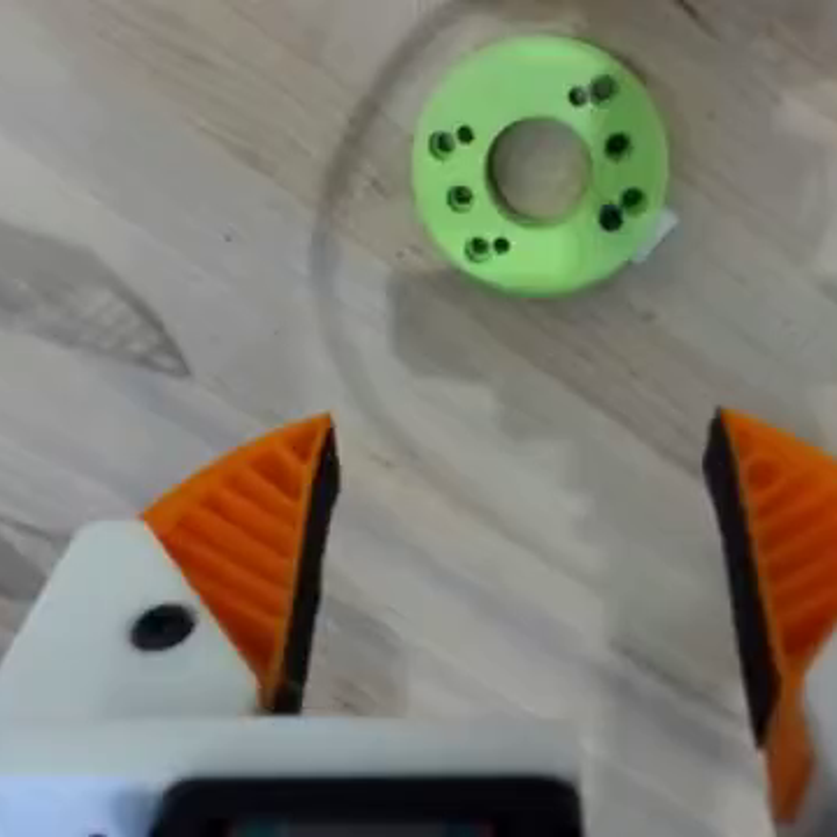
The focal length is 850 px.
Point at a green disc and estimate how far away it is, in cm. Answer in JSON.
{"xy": [540, 77], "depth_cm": 28.3}
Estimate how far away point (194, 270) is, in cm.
33.6
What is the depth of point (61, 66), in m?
0.308
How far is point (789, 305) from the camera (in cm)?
33.0
